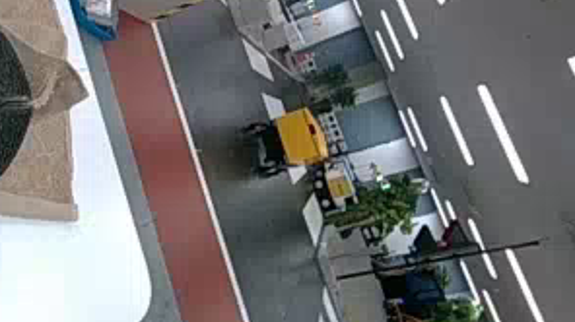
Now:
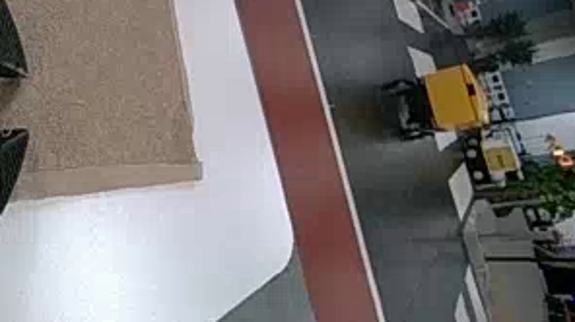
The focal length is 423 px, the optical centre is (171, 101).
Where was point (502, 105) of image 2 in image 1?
[338, 141]
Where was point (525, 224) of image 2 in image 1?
[363, 242]
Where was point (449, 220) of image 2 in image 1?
[306, 246]
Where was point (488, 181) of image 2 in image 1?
[333, 207]
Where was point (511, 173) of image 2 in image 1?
[349, 199]
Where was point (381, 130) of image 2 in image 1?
[243, 170]
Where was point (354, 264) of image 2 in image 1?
[228, 301]
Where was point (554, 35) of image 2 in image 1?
[369, 81]
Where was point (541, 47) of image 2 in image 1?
[360, 91]
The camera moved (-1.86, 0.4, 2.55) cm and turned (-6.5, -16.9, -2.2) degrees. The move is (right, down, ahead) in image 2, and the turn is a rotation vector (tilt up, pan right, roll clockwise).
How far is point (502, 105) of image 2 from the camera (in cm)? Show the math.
Same point in image 1: (338, 141)
Lens distortion: small
Corrected for the turn = (338, 141) rotated by (6.5, 16.9, 2.2) degrees = (504, 106)
Parallax in x = 504 - 502 = 2 px, too small to triangulate
Depth ≈ 1179.1 cm
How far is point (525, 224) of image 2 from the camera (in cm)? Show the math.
Same point in image 1: (363, 242)
Lens distortion: small
Corrected for the turn = (363, 242) rotated by (6.5, 16.9, 2.2) degrees = (525, 224)
Parallax in x = 525 - 525 = 0 px, too small to triangulate
Depth ≈ 730.4 cm
